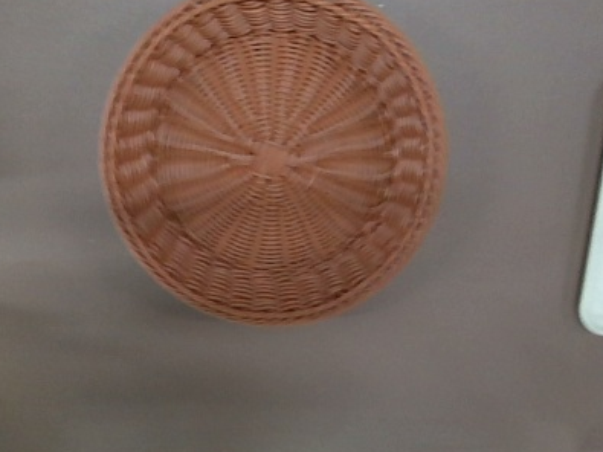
Is pixel [397, 41] more in the foreground than pixel [289, 275]? Answer yes or no. Yes.
Depth reading at pixel [484, 171]? 22.7 inches.
How far away does pixel [52, 243] sit from the point where this was shot? 22.5 inches.
Find the depth of pixel [154, 272]. 20.7 inches.
Tell me the distance from the viewpoint to pixel [2, 139]. 21.5 inches.
Camera distance of pixel [12, 238]? 22.3 inches.
Quick check: how far is pixel [484, 171] from pixel [154, 272]? 12.7 inches.
